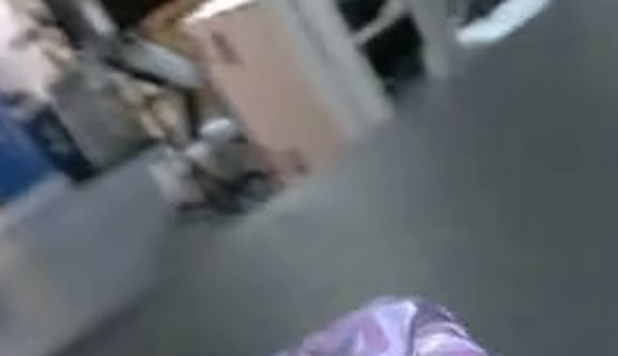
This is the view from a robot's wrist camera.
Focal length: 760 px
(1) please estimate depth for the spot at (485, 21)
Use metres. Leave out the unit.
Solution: 2.907
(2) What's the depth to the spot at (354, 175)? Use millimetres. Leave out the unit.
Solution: 576
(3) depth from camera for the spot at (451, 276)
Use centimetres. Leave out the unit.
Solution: 37.2
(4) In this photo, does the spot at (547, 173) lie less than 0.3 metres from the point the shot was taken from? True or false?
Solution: false
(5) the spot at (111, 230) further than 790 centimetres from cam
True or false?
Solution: false
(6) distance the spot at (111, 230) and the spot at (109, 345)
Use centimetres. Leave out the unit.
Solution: 411.7
